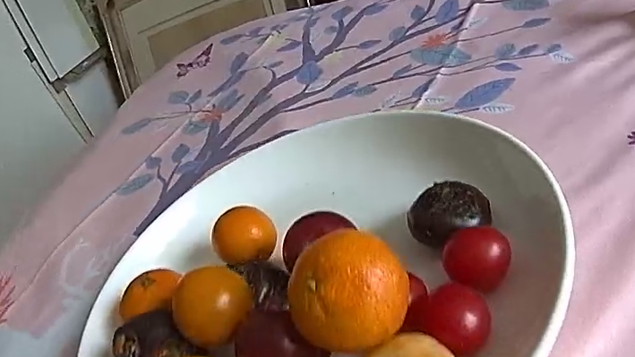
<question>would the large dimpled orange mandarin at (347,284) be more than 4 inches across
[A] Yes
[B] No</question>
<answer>[B]</answer>
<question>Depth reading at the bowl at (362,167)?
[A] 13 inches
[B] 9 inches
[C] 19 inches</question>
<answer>[A]</answer>
